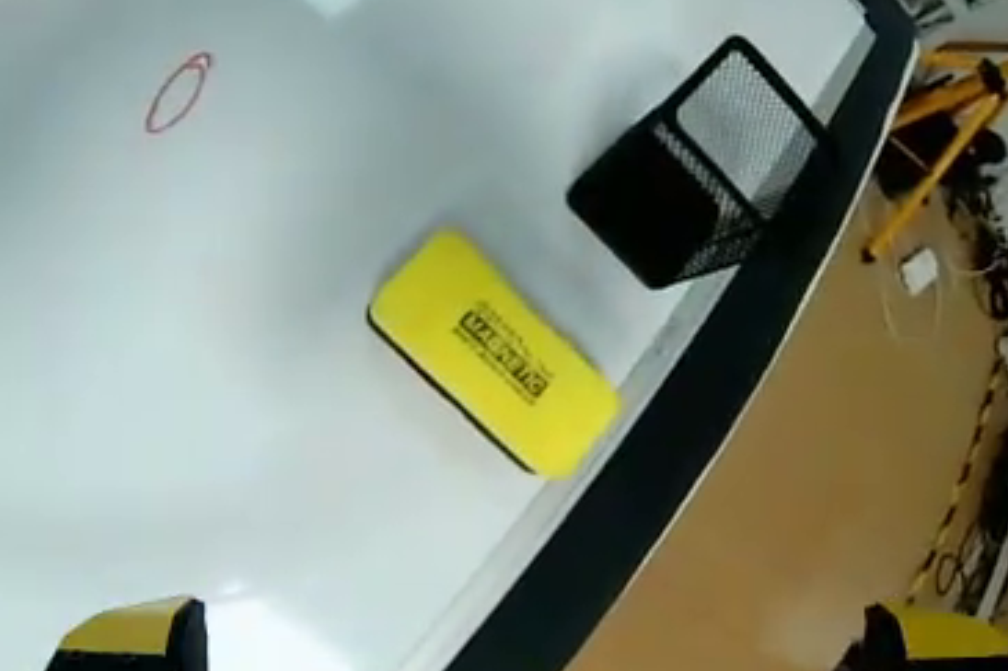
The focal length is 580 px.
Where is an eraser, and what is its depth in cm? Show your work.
Position in the image: (490, 352)
Edges: (401, 263), (589, 451)
Apparent size = sqrt((589 - 401)**2 + (451 - 263)**2) = 266 px
Actual size ~ 11.2 cm
Distance from the camera = focal length * actual size / apparent size = 580 * 11.2 / 266 = 24.4 cm
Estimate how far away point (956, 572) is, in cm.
162.8
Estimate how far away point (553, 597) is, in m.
0.268
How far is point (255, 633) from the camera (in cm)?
21.3
